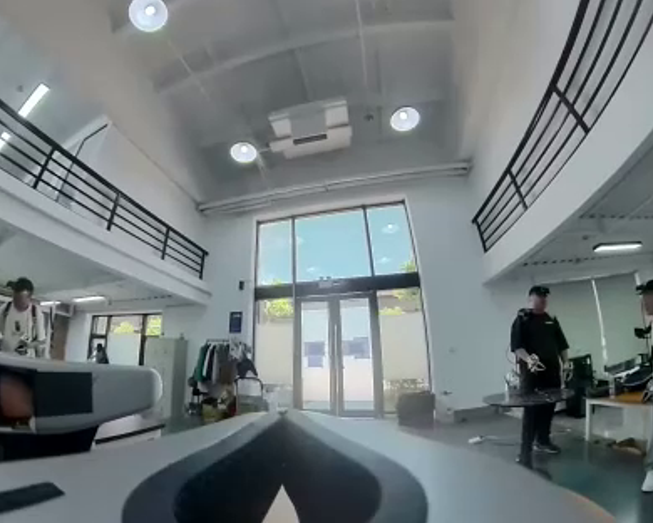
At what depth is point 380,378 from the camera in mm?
4364

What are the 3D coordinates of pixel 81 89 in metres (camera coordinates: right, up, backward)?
(-4.241, 3.325, -2.855)

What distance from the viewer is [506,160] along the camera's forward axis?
11.454ft

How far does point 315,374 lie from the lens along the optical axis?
4589mm

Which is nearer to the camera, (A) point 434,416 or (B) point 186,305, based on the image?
(A) point 434,416

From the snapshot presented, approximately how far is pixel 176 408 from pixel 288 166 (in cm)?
593.8

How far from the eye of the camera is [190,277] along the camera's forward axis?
15.302ft

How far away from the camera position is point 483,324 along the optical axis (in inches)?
163.34

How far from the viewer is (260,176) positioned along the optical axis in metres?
5.933

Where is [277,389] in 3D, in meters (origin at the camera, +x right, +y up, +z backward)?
(-0.885, -2.416, -4.334)

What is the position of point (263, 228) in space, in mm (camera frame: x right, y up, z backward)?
(-1492, 803, -5946)

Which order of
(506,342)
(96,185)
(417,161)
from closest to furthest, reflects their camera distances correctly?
(96,185), (506,342), (417,161)

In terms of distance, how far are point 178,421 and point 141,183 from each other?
182.17 inches

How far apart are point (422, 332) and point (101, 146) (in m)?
6.690

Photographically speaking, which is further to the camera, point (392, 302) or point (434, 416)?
point (392, 302)

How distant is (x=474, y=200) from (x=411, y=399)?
153.80 inches

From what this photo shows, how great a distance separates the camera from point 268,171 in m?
5.778

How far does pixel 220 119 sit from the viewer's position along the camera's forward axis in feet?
15.606

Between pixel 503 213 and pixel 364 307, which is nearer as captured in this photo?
pixel 503 213

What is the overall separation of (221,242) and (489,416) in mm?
6478

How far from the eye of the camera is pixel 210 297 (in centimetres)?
528.7

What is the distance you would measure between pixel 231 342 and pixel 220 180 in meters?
4.237

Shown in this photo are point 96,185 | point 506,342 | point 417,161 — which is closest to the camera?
point 96,185
